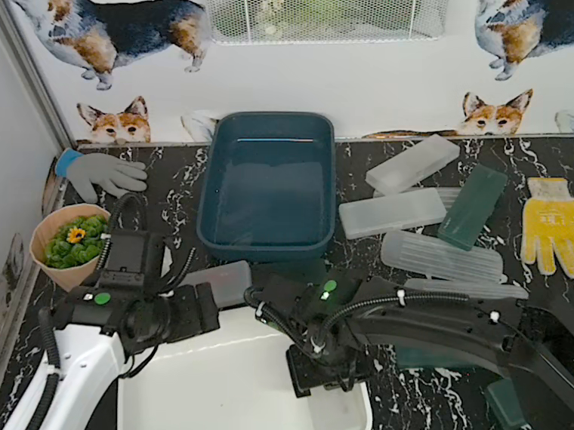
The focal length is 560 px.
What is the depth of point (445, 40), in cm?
94.6
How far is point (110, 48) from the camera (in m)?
1.10
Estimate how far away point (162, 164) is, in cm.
121.5
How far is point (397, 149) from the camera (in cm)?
122.8
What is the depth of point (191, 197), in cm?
114.8
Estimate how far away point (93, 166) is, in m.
1.19
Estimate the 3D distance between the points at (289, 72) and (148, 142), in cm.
37.2
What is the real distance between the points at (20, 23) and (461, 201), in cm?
89.0
